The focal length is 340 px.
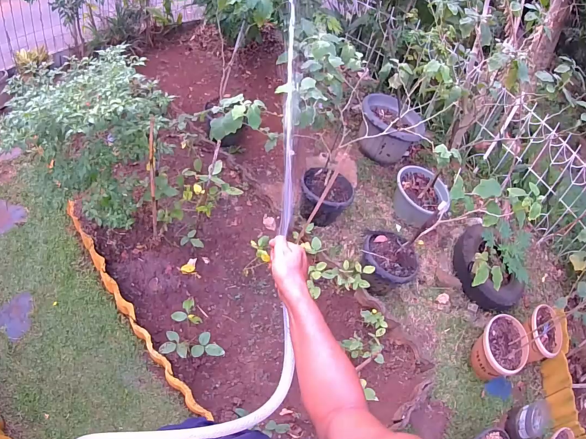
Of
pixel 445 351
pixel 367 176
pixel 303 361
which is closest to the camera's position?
pixel 303 361

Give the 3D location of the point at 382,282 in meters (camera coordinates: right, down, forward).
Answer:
(0.530, 0.366, 1.890)

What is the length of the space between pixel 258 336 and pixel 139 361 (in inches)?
22.59

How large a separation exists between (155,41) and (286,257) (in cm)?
359.2

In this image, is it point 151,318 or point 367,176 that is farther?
point 367,176

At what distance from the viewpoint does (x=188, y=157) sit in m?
2.024

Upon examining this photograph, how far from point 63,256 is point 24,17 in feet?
7.684

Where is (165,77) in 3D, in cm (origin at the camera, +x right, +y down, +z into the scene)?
(-118.5, -138.0, 286.8)

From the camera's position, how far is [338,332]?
1.671m

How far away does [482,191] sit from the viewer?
1.543 m

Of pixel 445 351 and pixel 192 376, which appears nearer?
pixel 192 376

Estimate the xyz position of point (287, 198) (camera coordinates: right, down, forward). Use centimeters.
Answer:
(-1.0, -4.0, 63.1)

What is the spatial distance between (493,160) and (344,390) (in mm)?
3310

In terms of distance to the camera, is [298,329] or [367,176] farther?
[367,176]

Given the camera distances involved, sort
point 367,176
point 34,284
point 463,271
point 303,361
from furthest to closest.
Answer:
point 367,176 → point 463,271 → point 34,284 → point 303,361

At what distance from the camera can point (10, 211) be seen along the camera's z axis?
157.3 centimetres

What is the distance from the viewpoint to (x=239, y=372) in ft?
4.673

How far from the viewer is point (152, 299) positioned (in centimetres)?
149.7

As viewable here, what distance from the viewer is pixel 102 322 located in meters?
1.393

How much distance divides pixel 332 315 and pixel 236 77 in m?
2.474

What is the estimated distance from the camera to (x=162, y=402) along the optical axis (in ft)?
4.088

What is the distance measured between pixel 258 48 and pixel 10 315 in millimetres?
3343

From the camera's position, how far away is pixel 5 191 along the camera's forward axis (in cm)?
162.7
